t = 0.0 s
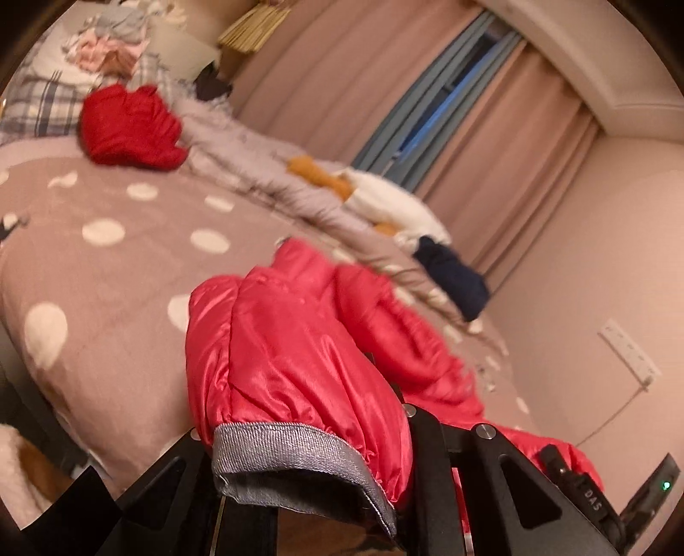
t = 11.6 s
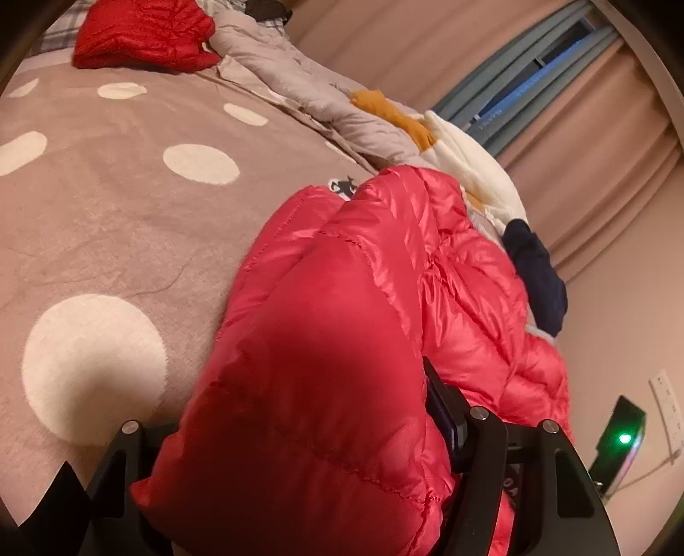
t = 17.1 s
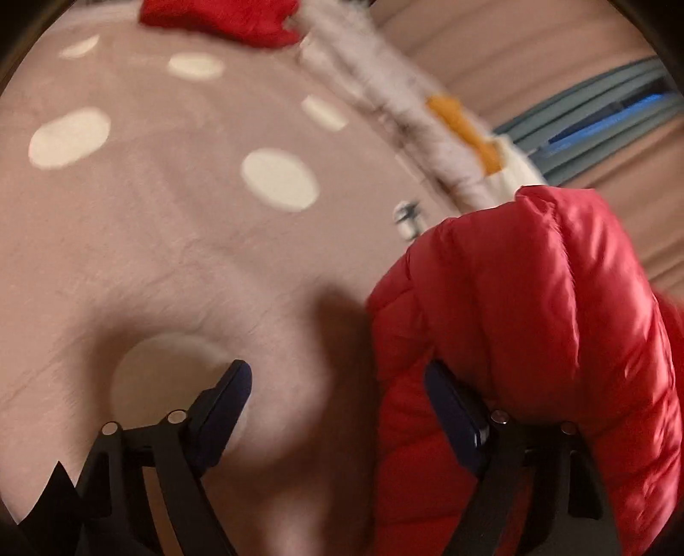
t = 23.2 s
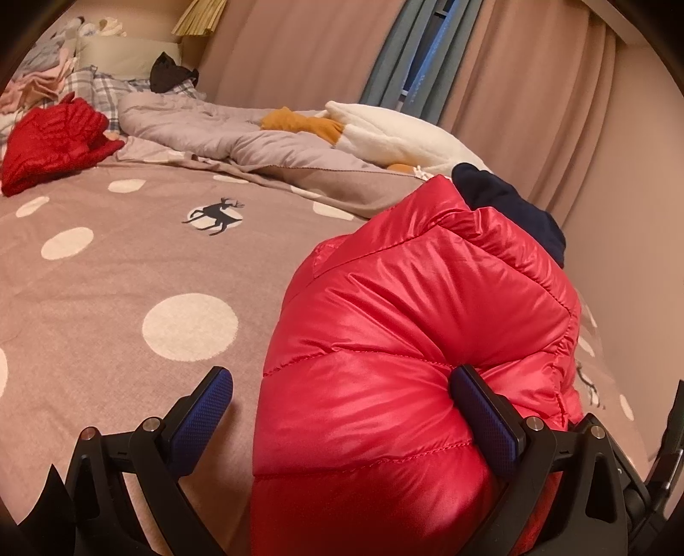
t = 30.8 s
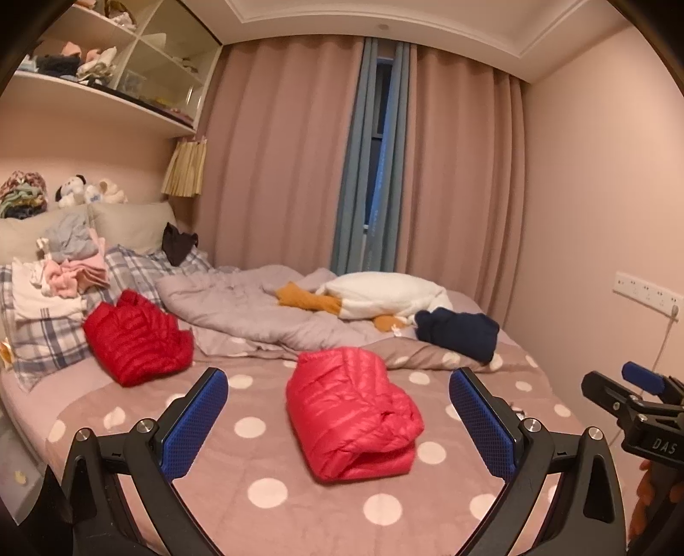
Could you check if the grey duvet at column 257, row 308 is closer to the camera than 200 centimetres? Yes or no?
yes

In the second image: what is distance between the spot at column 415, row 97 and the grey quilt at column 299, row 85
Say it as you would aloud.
eighty-eight centimetres

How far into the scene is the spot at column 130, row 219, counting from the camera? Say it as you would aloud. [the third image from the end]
eleven centimetres

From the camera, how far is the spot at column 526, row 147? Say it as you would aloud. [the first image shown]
one hundred twenty-one centimetres

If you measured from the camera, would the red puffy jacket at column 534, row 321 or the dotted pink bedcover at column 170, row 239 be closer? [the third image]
the red puffy jacket

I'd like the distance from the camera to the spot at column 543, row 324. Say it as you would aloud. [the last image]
one hundred twenty-two centimetres

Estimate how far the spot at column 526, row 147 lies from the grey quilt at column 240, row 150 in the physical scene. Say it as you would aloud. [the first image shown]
one hundred sixty-eight centimetres

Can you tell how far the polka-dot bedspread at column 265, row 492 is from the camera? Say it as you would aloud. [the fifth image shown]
thirty-five centimetres

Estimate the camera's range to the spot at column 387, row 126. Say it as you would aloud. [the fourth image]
fifty-six centimetres

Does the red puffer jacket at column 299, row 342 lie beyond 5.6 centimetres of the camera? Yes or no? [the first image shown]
yes

